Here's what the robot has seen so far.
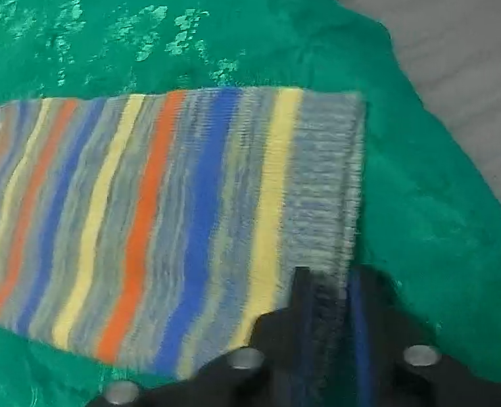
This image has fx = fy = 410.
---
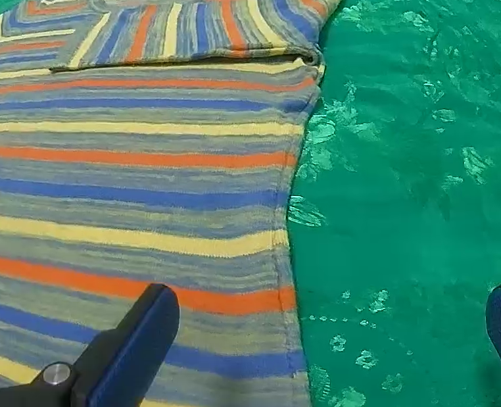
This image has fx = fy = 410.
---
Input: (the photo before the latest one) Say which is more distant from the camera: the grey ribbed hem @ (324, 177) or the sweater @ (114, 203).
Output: The sweater is further away.
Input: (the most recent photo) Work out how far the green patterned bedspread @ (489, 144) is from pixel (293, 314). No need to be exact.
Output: approx 162 millimeters
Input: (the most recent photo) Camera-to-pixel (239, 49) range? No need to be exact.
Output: That's 297 millimeters.
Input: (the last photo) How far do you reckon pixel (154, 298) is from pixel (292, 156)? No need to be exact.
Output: ~132 millimeters
